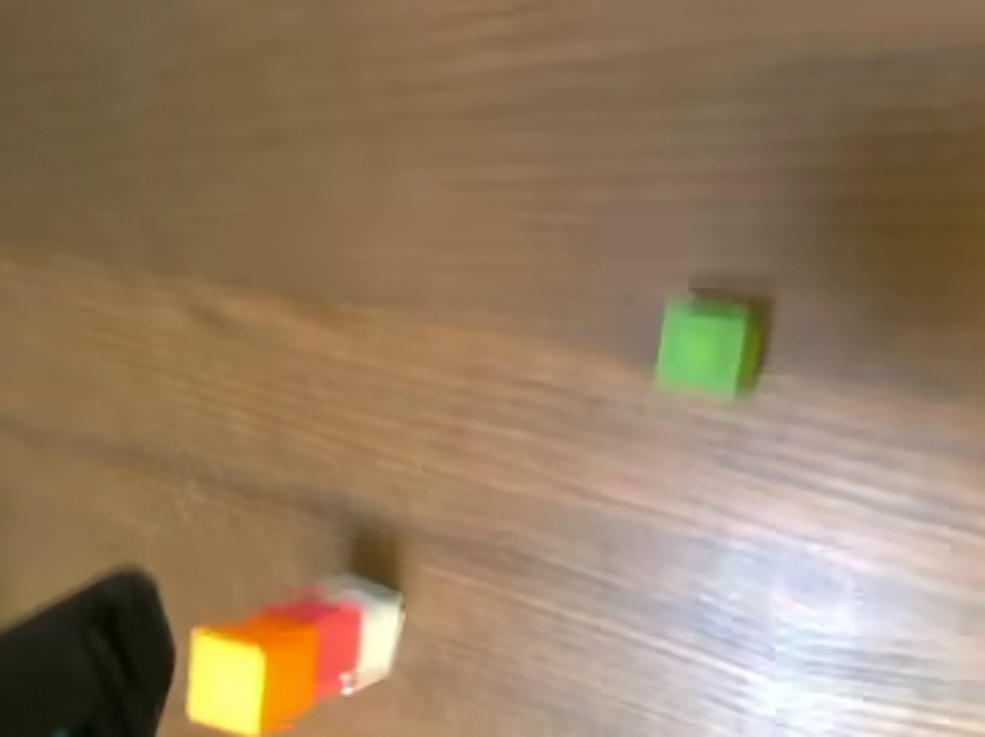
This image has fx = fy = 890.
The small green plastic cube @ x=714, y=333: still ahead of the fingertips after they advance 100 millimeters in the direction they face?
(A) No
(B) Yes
B

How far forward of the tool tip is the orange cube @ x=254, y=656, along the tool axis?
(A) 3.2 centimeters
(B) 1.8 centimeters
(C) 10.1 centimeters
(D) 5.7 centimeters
C

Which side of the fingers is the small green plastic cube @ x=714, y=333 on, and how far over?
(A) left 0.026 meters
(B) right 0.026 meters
B

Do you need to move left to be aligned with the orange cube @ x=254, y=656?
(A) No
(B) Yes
B

